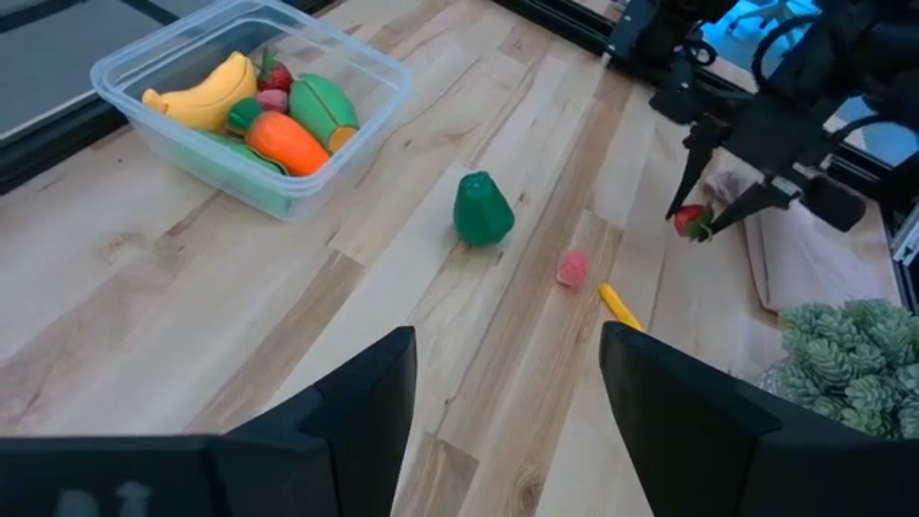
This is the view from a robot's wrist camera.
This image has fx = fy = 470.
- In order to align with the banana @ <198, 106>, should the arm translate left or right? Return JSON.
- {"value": "left"}
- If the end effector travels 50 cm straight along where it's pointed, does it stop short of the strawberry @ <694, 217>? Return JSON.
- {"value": false}
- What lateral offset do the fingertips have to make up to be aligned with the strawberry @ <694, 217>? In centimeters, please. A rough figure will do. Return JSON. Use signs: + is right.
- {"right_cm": 20}
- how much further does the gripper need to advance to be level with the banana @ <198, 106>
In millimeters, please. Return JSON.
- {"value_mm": 270}
